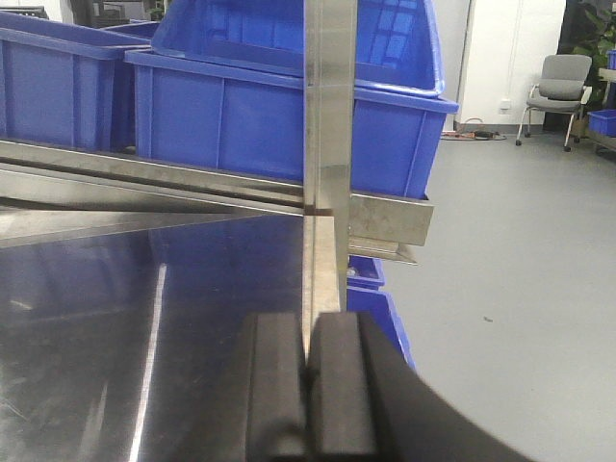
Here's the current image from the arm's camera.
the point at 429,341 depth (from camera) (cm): 148.6
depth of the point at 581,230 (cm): 223.2
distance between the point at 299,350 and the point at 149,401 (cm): 24.4
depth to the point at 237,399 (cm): 8.6
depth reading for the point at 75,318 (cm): 39.3
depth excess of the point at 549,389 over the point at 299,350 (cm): 119.4
